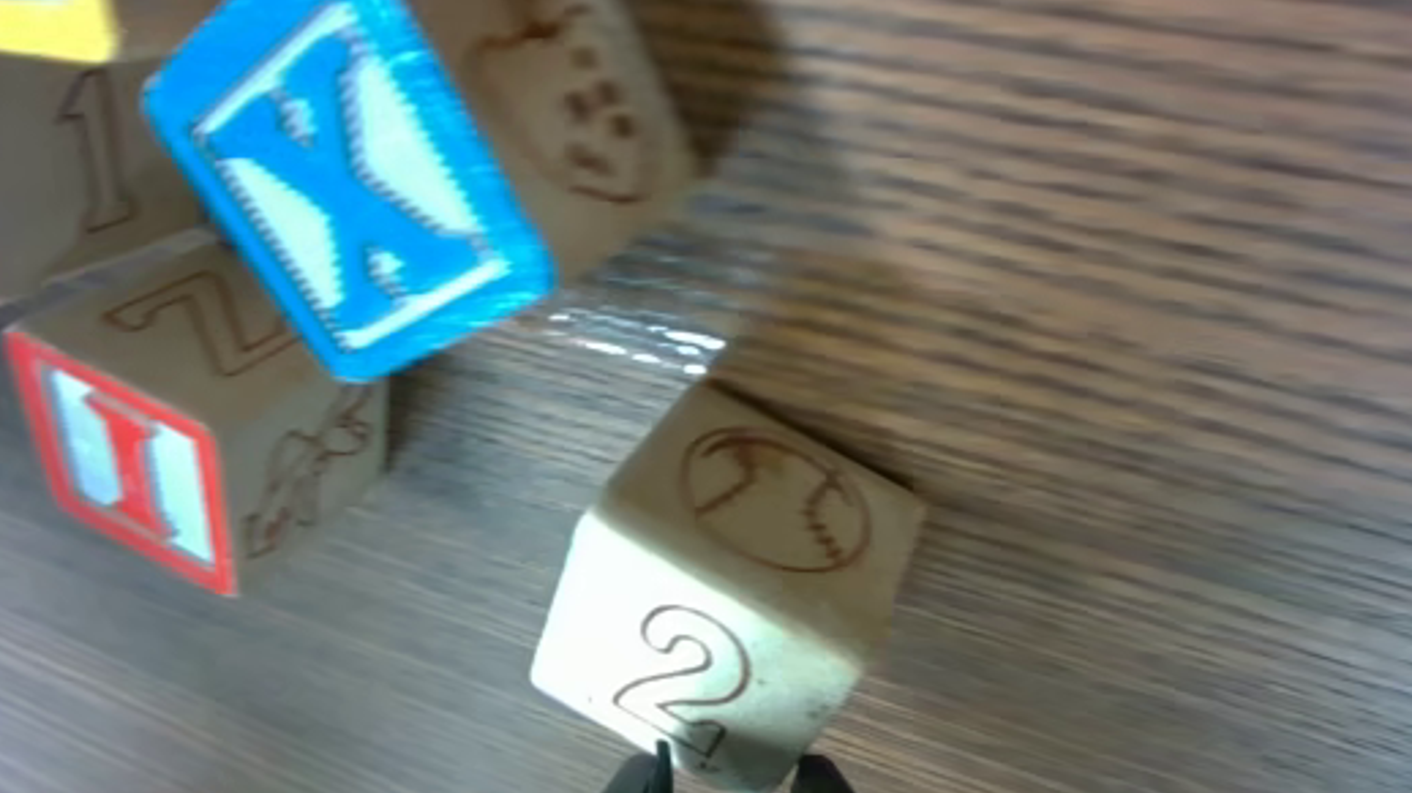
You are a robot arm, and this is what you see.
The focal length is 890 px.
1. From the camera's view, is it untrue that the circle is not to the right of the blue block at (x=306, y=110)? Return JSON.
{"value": "yes"}
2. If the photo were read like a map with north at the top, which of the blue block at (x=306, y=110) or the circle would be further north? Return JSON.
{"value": "the blue block"}
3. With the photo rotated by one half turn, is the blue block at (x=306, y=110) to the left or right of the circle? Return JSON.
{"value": "right"}
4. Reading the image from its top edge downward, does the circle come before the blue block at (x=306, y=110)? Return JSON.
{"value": "no"}
